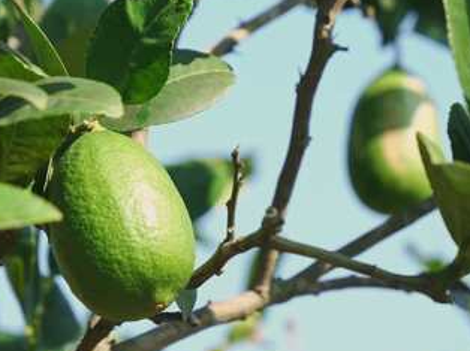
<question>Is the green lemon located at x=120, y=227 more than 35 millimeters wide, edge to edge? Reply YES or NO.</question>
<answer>YES</answer>
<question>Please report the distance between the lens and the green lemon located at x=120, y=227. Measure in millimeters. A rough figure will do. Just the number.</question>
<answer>846</answer>
